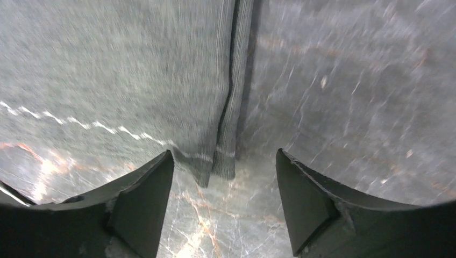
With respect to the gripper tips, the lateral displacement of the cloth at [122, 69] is 7.3 cm left.
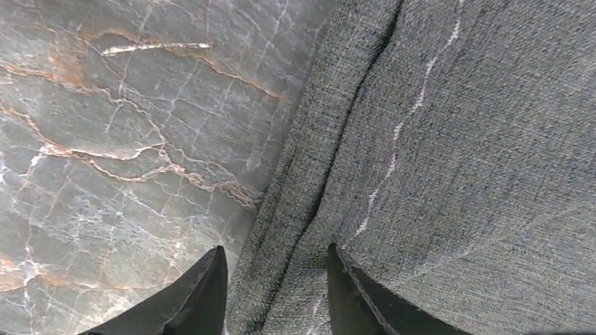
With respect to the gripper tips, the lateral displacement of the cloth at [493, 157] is 7.8 cm right.
